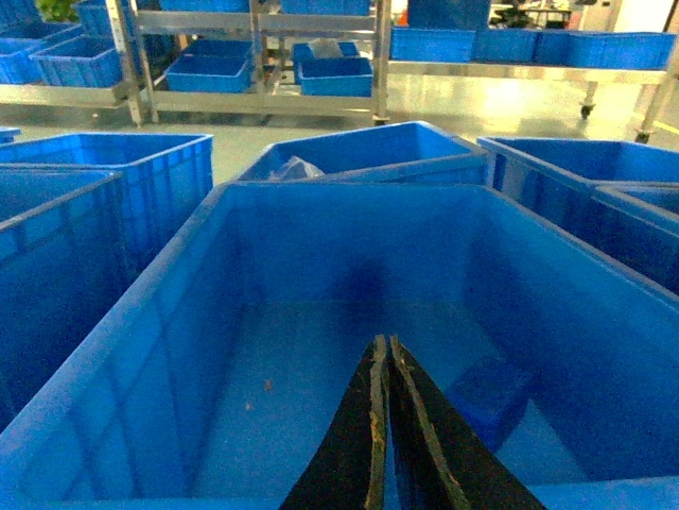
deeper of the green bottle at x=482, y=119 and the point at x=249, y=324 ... No green bottle in this image
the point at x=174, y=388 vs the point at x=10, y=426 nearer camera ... The point at x=10, y=426
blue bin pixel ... x=160, y=276
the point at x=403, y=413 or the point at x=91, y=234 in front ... The point at x=403, y=413
